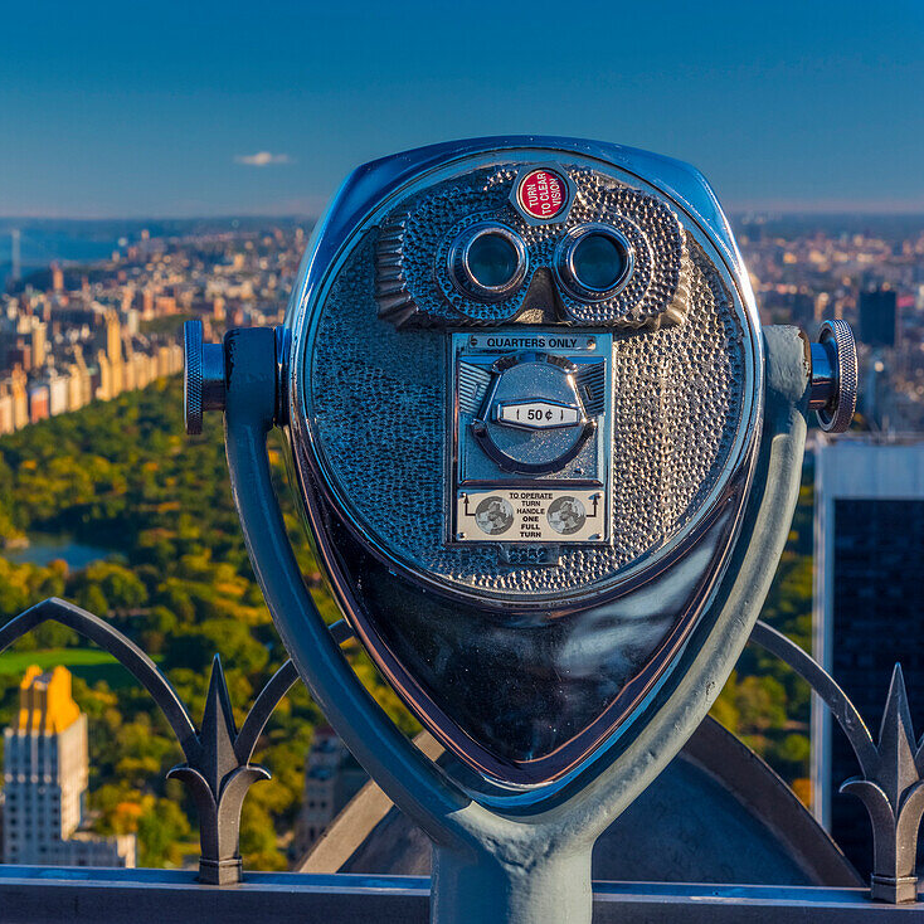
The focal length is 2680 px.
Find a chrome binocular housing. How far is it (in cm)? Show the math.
Position in the image: (524, 431)
Endpoints: (524, 137), (529, 797)
Size in pixels = sqrt((529 - 524)^2 + (797 - 137)^2) = 660 px
True size ≈ 57.1 cm
Distance = focal length * true size / size in pixels = 2680 * 57.1 / 660 = 231.9 cm
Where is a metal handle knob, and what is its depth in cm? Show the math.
Position in the image: (833, 377)
Endpoints: (832, 432), (833, 320)
Size in pixels = sqrt((833 - 832)^2 + (432 - 320)^2) = 112 px
True size ≈ 10.0 cm
Distance = focal length * true size / size in pixels = 2680 * 10.0 / 112 = 239.3 cm
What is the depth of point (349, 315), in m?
2.324
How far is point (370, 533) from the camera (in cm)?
232.4
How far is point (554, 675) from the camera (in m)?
2.338
